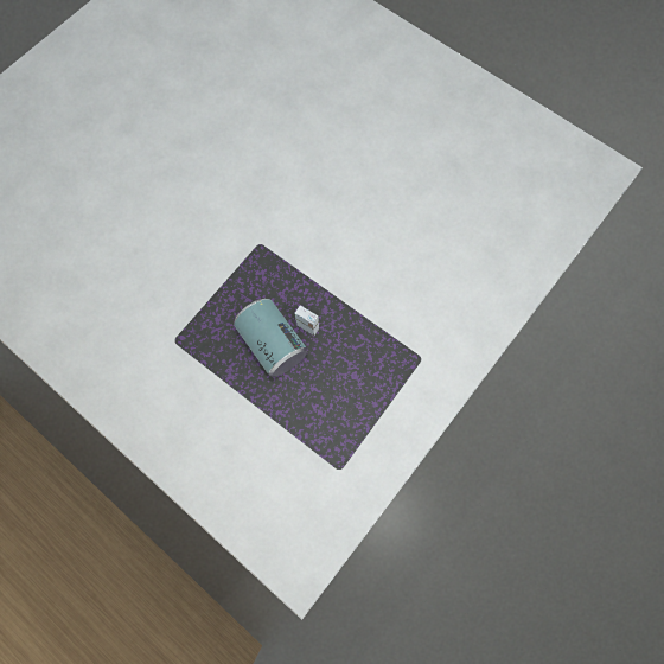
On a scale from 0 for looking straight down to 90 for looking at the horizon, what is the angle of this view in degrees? 17°
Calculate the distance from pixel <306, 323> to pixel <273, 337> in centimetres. 6.4 centimetres
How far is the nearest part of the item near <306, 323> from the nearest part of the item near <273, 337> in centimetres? 1.5 centimetres
